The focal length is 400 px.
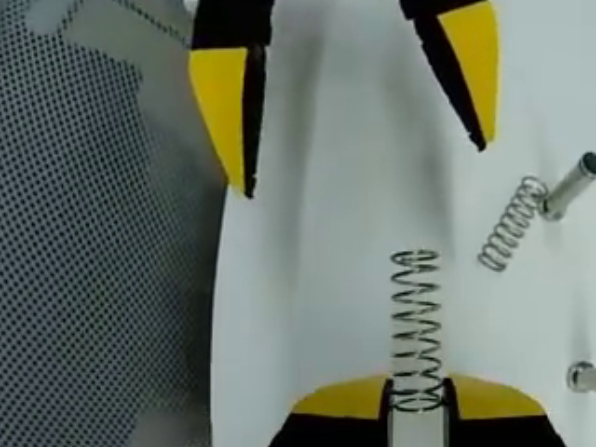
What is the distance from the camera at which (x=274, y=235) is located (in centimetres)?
21.4

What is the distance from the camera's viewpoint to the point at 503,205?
18.4cm

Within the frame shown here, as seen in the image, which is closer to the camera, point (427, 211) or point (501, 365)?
point (501, 365)

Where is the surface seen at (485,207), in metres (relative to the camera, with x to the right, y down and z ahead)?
(0.095, -0.008, 0.187)

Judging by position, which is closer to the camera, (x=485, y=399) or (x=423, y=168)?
(x=485, y=399)

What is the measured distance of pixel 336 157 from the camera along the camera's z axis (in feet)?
0.72

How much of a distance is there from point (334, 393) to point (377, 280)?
0.10 meters

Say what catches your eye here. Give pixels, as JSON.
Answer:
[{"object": "spring", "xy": [418, 326]}]

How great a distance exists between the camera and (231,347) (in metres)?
0.20

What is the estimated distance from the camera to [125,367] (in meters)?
0.19

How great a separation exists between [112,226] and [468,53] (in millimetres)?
188

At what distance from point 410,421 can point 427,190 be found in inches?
4.67

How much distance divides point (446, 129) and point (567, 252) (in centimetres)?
9.6

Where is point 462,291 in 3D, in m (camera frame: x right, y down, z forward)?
(0.079, 0.034, 0.178)

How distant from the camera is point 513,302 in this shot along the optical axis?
0.554 ft

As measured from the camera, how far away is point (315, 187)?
0.22 metres

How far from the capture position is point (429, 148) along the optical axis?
8.08 inches

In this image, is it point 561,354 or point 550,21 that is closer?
point 561,354
